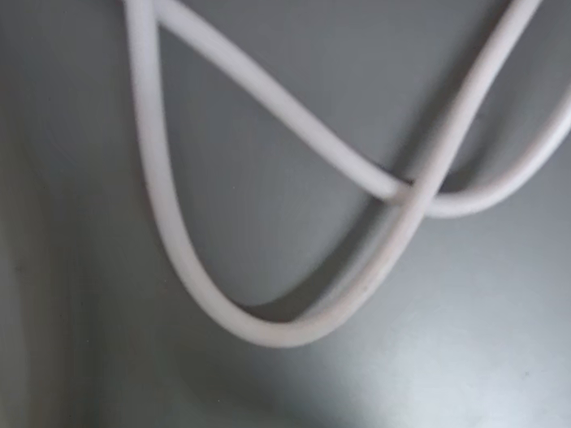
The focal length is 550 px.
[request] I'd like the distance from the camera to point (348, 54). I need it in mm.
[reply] It's 99 mm away.
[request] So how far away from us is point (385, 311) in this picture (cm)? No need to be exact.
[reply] It's roughly 10 cm from the lens.
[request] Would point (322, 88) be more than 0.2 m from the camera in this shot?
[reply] No
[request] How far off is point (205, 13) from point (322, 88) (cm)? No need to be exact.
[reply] approx 2 cm
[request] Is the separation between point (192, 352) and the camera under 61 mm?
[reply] No
